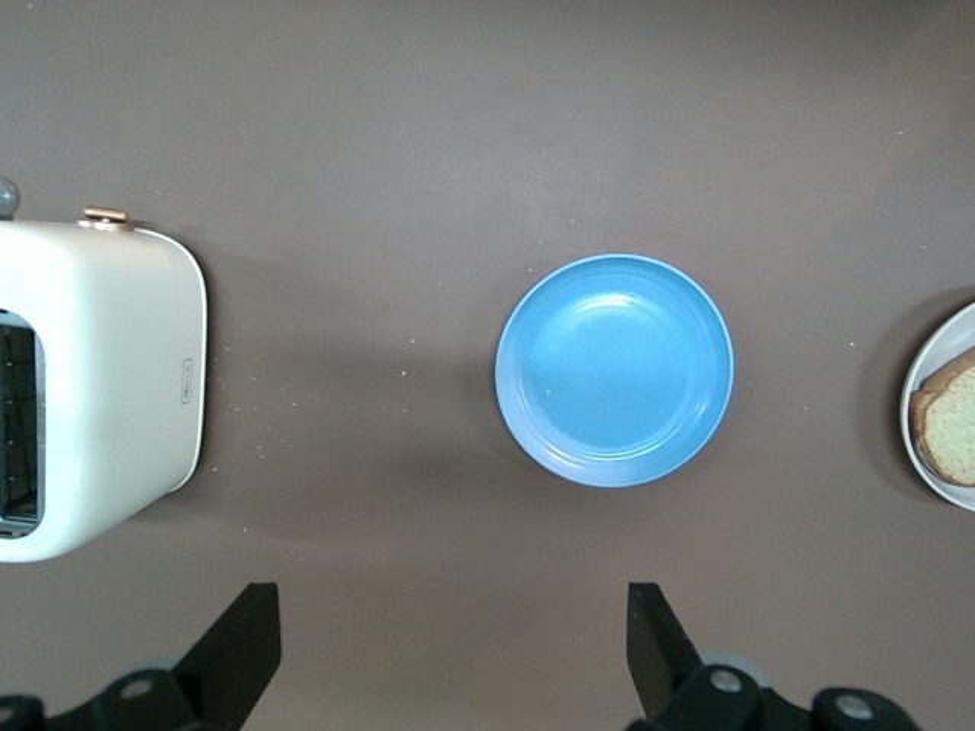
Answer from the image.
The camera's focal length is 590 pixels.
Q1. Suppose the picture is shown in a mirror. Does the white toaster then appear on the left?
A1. No

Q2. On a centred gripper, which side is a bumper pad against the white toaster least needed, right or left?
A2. Right

